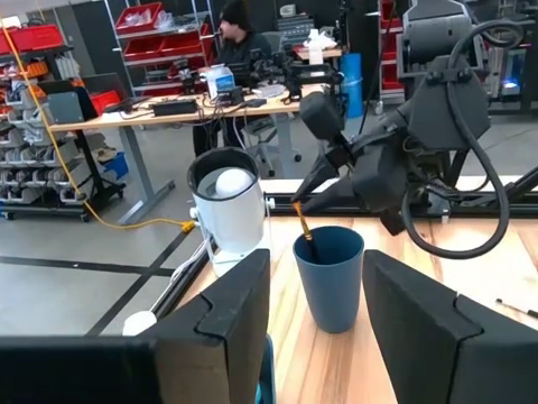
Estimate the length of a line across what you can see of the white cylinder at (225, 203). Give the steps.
True span ~ 9.9 cm
Edges: (197, 211), (262, 193)
Apparent span = sqrt((262 - 197)**2 + (211 - 193)**2) = 67 px
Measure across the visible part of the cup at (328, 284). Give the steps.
True span ~ 13.6 cm
Edges: (328, 226), (328, 331)
Apparent span = 331 - 226 = 105 px
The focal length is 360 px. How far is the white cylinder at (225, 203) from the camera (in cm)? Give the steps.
Distance = focal length * true span / apparent span = 360 * 9.9 / 67 = 53.2 cm
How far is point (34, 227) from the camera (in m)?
2.802
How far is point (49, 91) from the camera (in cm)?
230.3
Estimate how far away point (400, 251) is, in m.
0.604
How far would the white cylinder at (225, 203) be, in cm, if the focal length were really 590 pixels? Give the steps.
Distance = focal length * true span / apparent span = 590 * 9.9 / 67 = 87.2 cm
